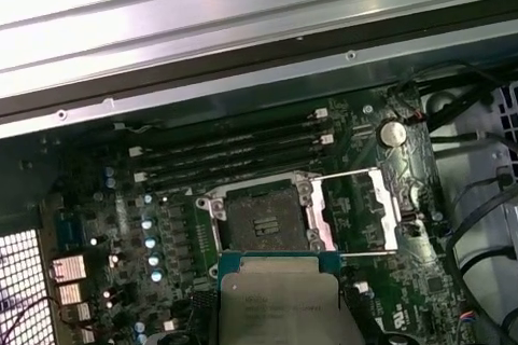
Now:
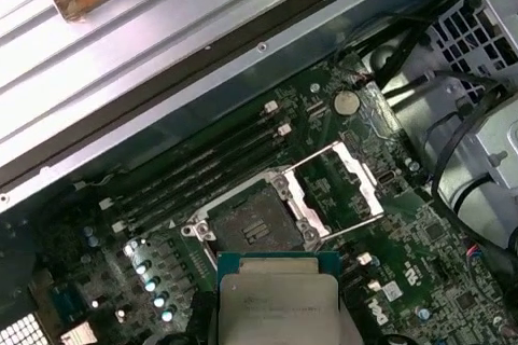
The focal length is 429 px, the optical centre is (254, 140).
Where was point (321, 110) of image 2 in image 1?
[366, 132]
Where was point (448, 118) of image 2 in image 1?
[490, 181]
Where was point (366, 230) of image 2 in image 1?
[371, 261]
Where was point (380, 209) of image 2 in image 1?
[395, 246]
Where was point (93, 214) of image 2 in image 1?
[118, 157]
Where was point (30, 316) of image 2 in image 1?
[33, 232]
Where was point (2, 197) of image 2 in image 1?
[61, 113]
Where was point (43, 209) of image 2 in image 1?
[78, 137]
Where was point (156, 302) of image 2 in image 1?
[150, 260]
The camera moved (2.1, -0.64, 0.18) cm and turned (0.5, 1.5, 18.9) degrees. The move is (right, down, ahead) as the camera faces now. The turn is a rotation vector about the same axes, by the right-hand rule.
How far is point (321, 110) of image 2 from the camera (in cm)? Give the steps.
Same point in image 1: (366, 132)
Lens distortion: small
With the camera's turn undone = (366, 132) rotated by (-0.5, -1.5, -18.9) degrees = (346, 102)
Disparity in x = 346 - 321 = 25 px
Pixels from centre = 346 - 254 = 92 px
Depth = (focal length * move right - pixels from centre * move ahead) / disparity = (429 * 2.1 - 92 * 0.18) / 25 = (900.9 - 16.56) / 25 = 884.34 / 25 = 35.4 cm
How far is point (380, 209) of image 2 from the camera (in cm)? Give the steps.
Same point in image 1: (395, 246)
Lens distortion: small
With the camera's turn undone = (395, 246) rotated by (-0.5, -1.5, -18.9) degrees = (410, 200)
Disparity in x = 410 - 380 = 30 px
Pixels from centre = 410 - 254 = 156 px
Depth = (focal length * move right - pixels from centre * move ahead) / disparity = (429 * 2.1 - 156 * 0.18) / 30 = (900.9 - 28.08) / 30 = 872.82 / 30 = 29.1 cm
